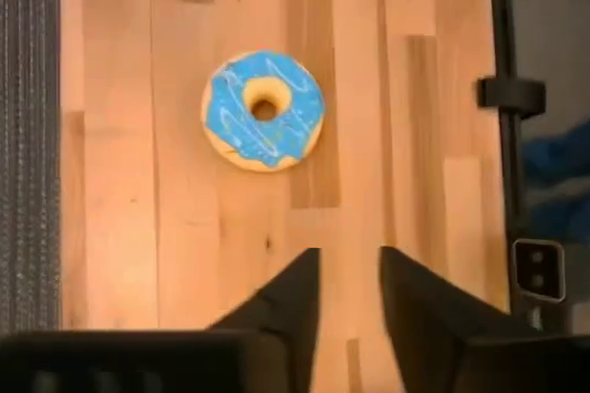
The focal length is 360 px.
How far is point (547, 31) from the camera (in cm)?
132.6
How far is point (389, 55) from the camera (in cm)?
29.0
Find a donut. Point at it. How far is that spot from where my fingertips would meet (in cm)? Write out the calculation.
Where the fingertips would meet: at (353, 265), depth ~ 11.0 cm
Donut: at (262, 76), depth ~ 24.1 cm
Forward = object depth - fingertip depth = 24.1 - 11.0 = 13.1 cm
Right of the fingertips ~ -4.9 cm
Down from the fingertips ~ -10.4 cm
Total distance = sqrt(forward**2 + right**2 + down**2) = sqrt(13.1**2 + (-4.9)**2 + (-10.4)**2) = 17.4 cm
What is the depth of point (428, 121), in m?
0.29
